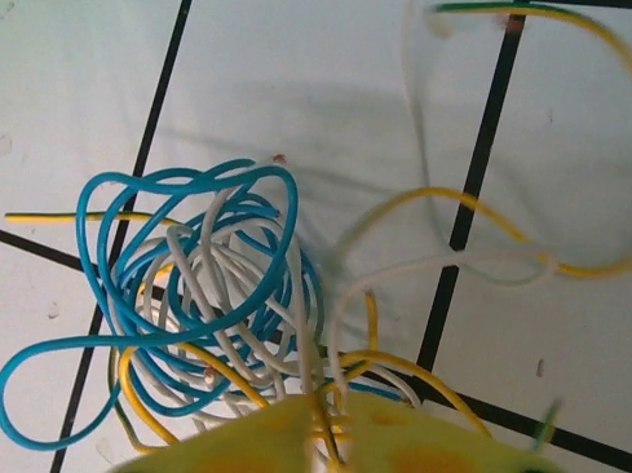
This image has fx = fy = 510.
Going straight from the surface at (253, 379) to the surface at (291, 304) covers 2.2 centimeters.
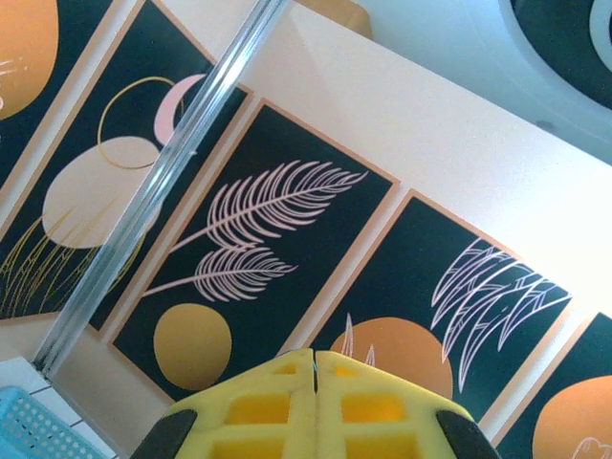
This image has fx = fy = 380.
Going straight from the surface at (499, 137) to the surface at (380, 108) covers 21.4 centimeters.
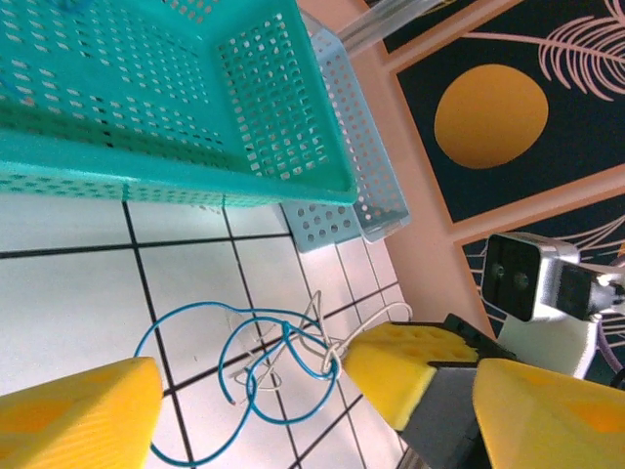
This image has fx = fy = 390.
Going straight from the surface at (147, 173) to the surface at (248, 149) covers 24.4 centimeters.
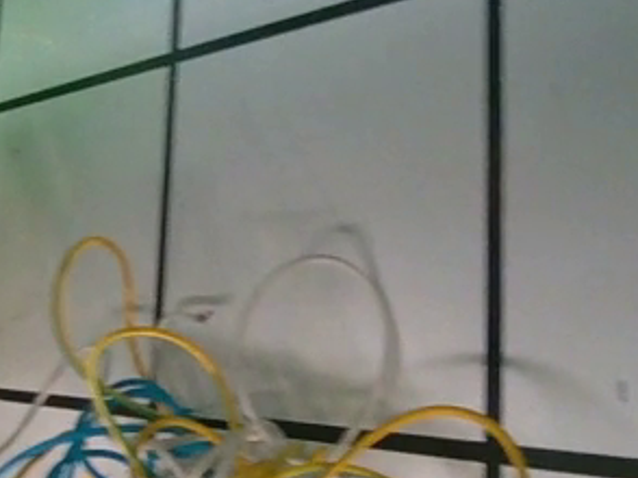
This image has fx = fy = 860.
Going straight from the surface at (443, 31) to the surface at (613, 16) covers 3.7 centimeters.
